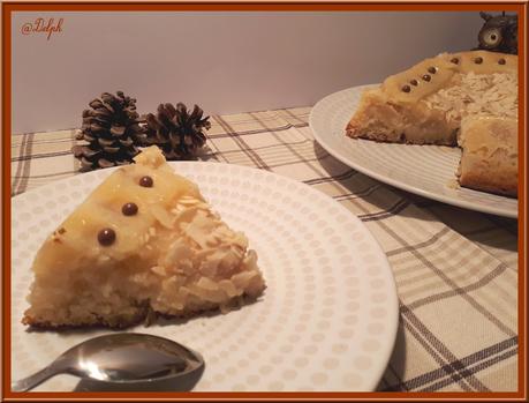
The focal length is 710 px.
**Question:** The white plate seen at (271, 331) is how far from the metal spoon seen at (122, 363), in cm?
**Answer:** 6.6 centimetres

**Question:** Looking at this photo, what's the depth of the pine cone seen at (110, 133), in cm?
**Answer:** 49.0 centimetres

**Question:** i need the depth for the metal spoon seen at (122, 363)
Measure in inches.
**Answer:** 11.8 inches

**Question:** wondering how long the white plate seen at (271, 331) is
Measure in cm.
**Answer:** 17.8 centimetres

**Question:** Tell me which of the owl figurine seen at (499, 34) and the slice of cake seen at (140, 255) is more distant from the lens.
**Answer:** The owl figurine

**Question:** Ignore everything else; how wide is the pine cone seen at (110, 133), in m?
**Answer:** 0.046 metres

